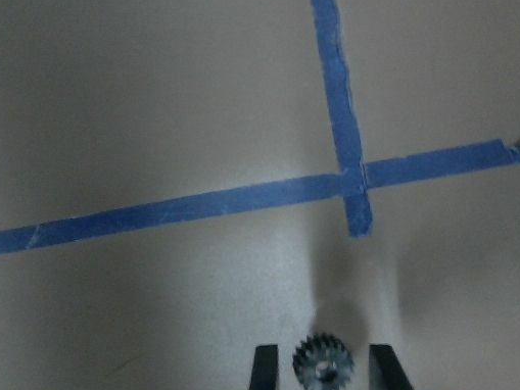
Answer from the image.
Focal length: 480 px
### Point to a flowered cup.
not in frame

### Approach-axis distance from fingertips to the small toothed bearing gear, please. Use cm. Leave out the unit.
2.9

